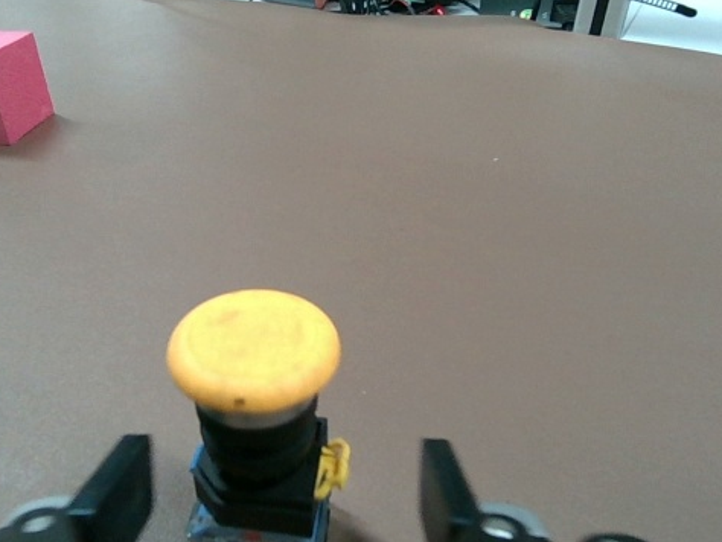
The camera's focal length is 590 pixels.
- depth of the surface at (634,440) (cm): 20
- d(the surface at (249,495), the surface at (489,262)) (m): 0.18
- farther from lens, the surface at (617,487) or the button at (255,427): surface at (617,487)
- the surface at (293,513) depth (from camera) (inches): 5
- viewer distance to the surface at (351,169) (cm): 36
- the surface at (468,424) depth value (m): 0.21
